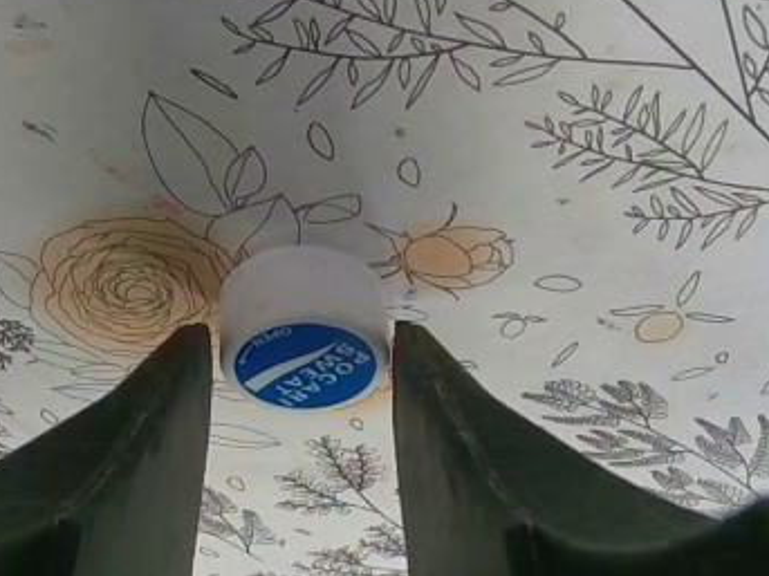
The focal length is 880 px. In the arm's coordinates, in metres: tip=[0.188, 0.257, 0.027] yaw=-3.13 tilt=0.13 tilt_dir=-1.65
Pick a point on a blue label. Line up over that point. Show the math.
Blue label: pixel (306, 366)
Spot straight below the gripper: (302, 342)
Error right in the picture ≈ 0.001 m
Error up in the picture ≈ -0.003 m
Picture right, in the arm's axes = (cos(yaw), sin(yaw)) = (cos(-3.13), sin(-3.13)) = (-1.000, -0.012)
Picture up, in the arm's axes = (-sin(yaw), cos(yaw)) = (0.012, -1.000)
Move = error right × picture right + error up × picture up = 0.001 × (-1.000, -0.012) + (-0.003) × (0.012, -1.000) = (-0.001, 0.003) m
Target = tip + move = (0.188, 0.257) + (-0.001, 0.003) = (0.187, 0.260) m
Length of the move = √((-0.001)² + 0.003²) = 0.003 m
Lined up before the move (within 0.02 m)? 0.003 < 0.02, so yes
